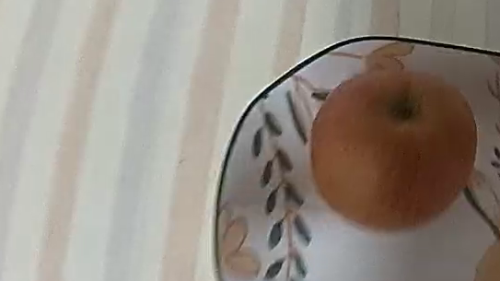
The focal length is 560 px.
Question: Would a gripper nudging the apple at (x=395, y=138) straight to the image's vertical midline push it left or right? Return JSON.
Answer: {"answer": "left"}

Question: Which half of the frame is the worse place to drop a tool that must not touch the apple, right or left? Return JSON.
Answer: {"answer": "right"}

